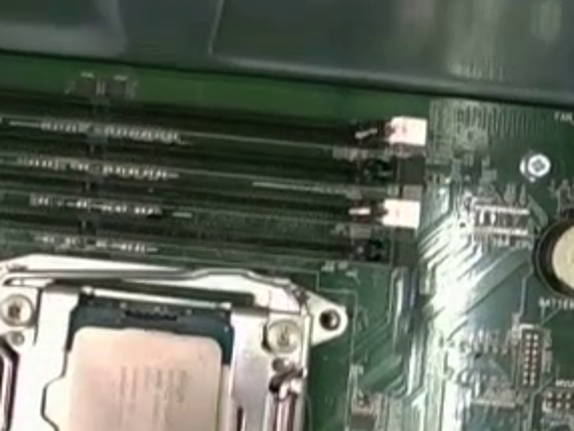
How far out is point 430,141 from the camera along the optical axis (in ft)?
0.73

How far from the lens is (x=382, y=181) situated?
0.21 metres

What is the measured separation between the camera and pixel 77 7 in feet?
0.56

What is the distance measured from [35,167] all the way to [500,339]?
0.13m

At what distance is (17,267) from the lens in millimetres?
202

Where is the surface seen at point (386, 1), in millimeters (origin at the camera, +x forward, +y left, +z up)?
(156, -19, 41)

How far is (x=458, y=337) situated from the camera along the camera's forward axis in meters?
0.22

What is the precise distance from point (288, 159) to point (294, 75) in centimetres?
2.2

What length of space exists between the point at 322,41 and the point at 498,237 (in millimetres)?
77

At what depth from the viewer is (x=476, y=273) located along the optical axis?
22.2 centimetres

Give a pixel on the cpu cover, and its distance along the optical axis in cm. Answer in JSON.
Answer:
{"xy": [147, 289], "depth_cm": 20.5}

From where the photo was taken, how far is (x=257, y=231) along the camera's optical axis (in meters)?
0.21

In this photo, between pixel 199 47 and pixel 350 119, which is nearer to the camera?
pixel 199 47

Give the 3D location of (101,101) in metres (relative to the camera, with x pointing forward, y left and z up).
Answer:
(0.209, 0.050, 0.031)

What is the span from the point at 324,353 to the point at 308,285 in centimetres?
1.9

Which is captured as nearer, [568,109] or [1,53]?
[1,53]

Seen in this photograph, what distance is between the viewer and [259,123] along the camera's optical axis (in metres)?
0.21

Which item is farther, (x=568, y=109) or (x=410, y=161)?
(x=568, y=109)
